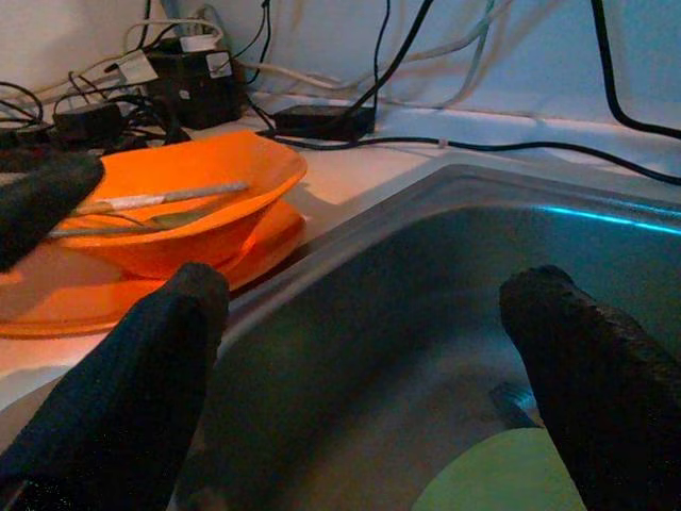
The point at (20, 326) appears at a camera distance of 0.249 metres.
Measured in 3D, the distance from the point at (420, 109) to the point at (20, 326) is 0.442 metres.
The point at (253, 145) and the point at (478, 112) sit about 0.256 metres from each other.
The depth of the point at (362, 262) exceeds that of the point at (632, 427) by 0.262 metres.
Checking the point at (420, 109) against the point at (253, 145), the farther from the camera turns out to be the point at (420, 109).
Taking depth into account, the point at (362, 262) and the point at (632, 427) are 0.264 metres apart.
